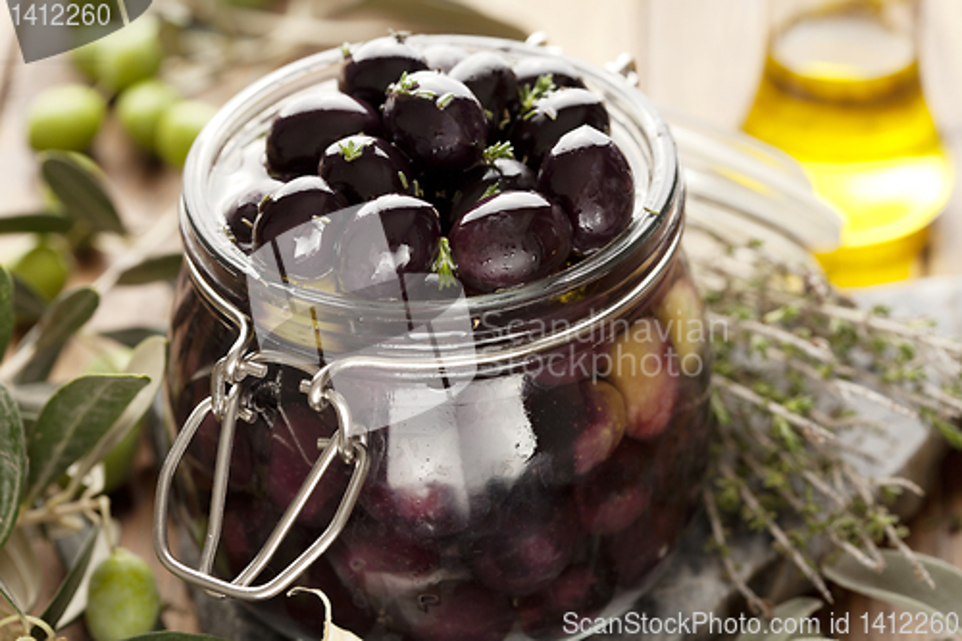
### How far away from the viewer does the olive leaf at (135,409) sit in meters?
0.330m

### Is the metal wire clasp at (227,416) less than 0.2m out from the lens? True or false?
False

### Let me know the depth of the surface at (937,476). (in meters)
0.371m

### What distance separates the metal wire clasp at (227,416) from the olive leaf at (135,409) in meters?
0.061m

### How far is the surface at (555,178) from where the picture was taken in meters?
0.277m

